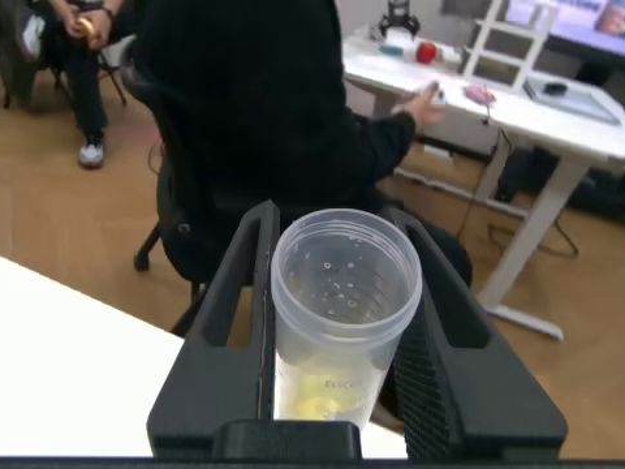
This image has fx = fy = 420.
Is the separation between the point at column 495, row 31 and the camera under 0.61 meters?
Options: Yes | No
No
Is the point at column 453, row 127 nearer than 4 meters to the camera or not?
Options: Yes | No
Yes
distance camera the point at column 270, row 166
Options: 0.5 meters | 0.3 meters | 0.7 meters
0.7 meters
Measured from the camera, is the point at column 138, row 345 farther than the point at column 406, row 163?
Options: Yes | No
No
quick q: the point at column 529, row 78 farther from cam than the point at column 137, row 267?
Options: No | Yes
Yes
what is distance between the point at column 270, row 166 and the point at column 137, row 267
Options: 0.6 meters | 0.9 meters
0.9 meters
